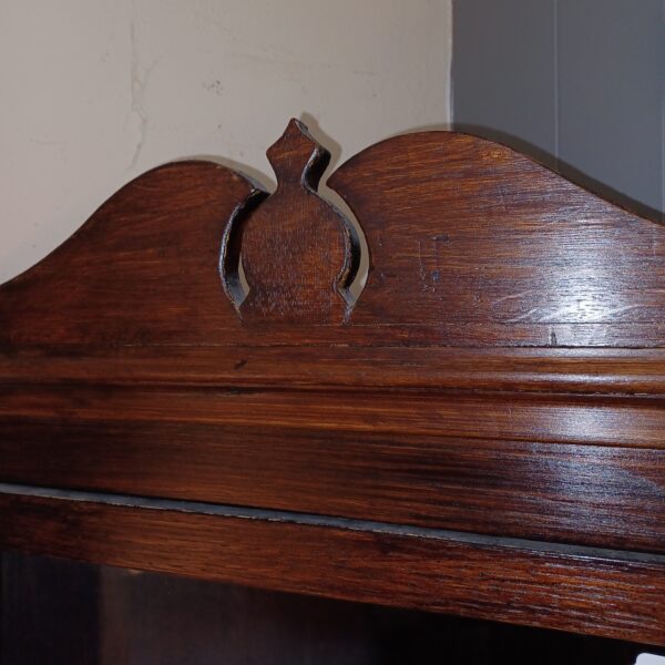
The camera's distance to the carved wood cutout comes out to 26 in.
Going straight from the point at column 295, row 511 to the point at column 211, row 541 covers 2 in.
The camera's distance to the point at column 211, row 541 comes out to 27 in.
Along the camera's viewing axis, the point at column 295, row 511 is 27 in out.
